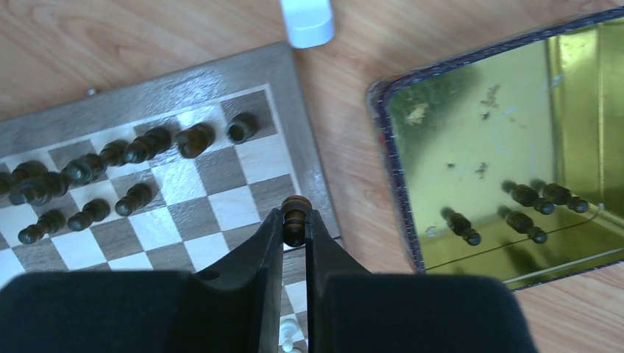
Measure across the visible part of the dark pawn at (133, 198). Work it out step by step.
Physical size ≈ 2.7 cm
Endpoints: (116, 210), (149, 189)
Size in pixels = √((149 - 116)² + (210 - 189)²) = 39 px
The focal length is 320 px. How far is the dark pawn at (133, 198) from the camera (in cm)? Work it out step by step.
Distance from the camera = focal length · physical size / size in pixels = 320 · 2.7 / 39 = 22.2 cm
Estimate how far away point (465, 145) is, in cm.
24.5
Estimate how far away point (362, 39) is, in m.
0.221
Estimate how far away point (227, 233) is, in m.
0.236
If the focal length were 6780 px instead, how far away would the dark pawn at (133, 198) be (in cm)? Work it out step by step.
Distance from the camera = focal length · physical size / size in pixels = 6780 · 2.7 / 39 = 469.4 cm
